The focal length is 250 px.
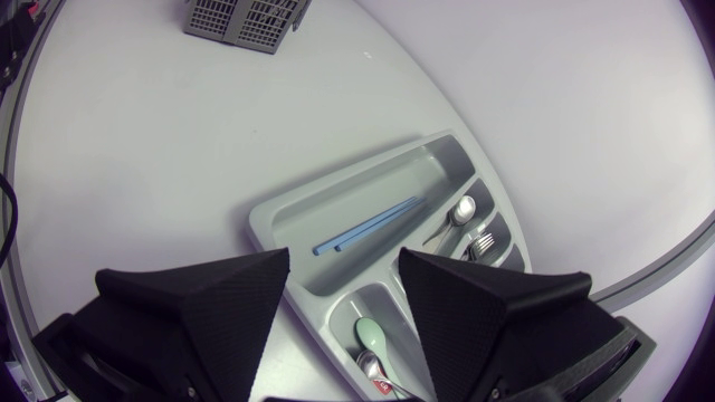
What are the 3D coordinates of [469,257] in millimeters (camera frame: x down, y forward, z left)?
(106, 347, -187)

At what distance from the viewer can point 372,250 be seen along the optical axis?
248 mm

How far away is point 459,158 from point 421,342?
14.21 inches

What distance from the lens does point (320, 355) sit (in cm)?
17.4

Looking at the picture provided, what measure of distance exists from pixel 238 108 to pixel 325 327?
0.226m

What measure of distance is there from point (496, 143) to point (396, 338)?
639 millimetres

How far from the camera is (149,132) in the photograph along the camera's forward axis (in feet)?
0.572

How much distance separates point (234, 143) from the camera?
22.4cm

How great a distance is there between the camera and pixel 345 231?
24.7cm

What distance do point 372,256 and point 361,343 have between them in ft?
0.271

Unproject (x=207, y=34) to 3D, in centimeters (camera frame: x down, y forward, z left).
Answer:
(-20.2, 25.0, 18.4)

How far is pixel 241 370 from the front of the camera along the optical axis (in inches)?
2.56

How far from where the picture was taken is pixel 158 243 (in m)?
0.146

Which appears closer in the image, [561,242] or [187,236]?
[187,236]

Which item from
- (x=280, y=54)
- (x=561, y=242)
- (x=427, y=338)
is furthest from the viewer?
(x=561, y=242)

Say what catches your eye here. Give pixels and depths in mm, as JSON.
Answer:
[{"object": "green spoon", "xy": [369, 333], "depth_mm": 198}]

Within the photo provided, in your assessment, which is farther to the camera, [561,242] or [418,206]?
[561,242]

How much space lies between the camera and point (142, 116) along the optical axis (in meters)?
0.174
